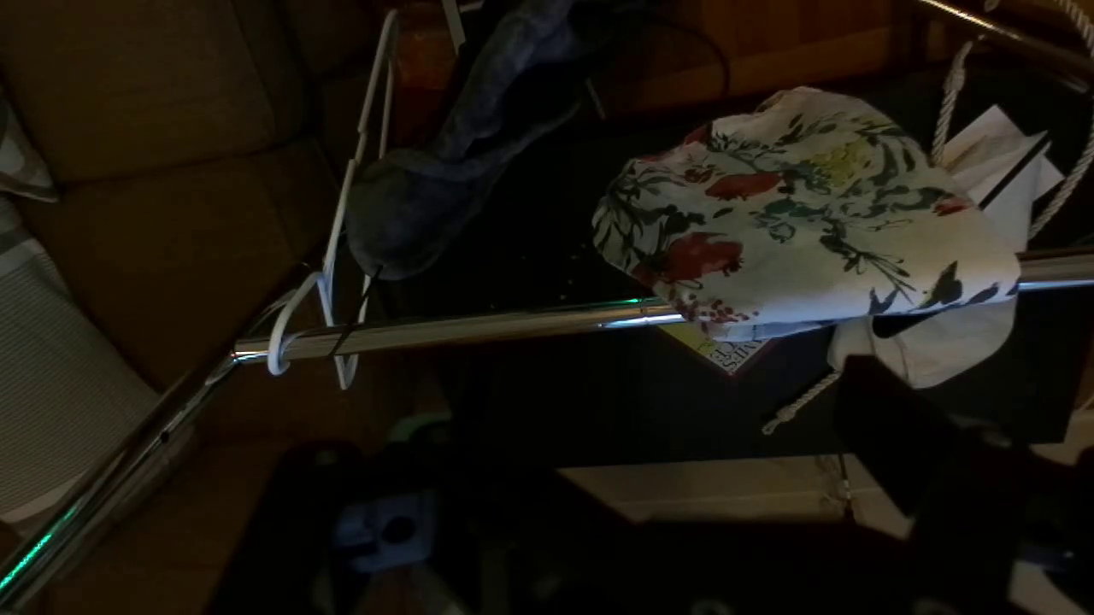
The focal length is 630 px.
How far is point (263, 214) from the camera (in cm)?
86.4
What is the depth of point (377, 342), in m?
0.417
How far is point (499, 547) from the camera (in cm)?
9.3
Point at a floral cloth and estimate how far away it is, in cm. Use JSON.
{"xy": [811, 222], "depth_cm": 40.0}
